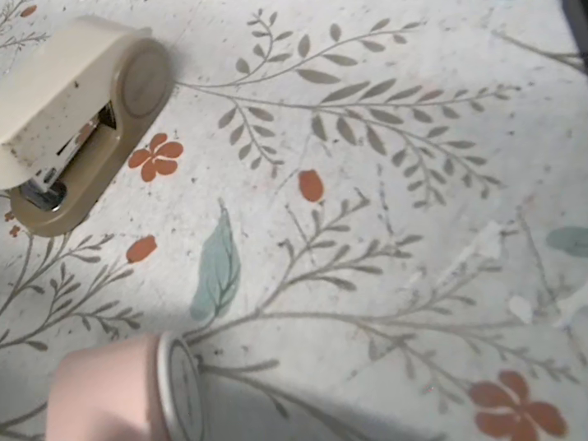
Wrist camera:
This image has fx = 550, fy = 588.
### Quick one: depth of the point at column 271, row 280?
144 mm

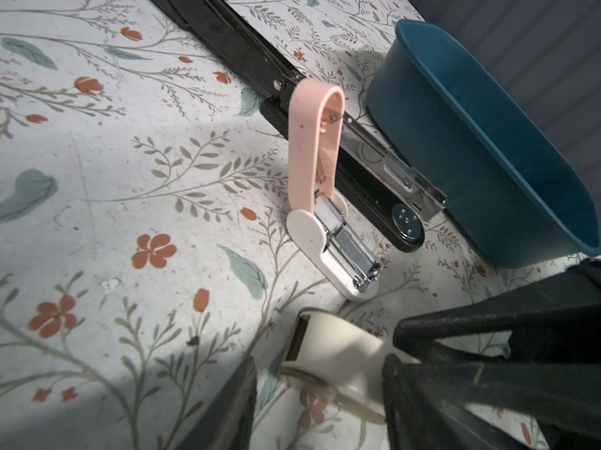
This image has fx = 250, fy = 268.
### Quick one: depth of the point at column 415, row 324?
109 mm

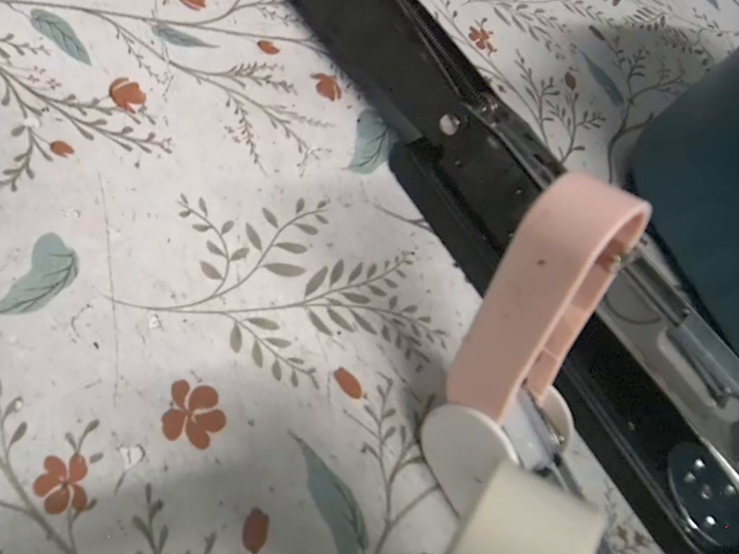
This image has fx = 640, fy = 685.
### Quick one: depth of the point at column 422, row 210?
234 mm

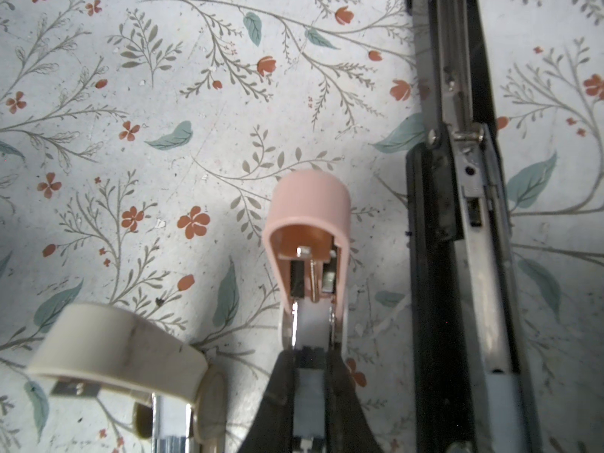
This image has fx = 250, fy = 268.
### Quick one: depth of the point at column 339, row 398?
69 mm

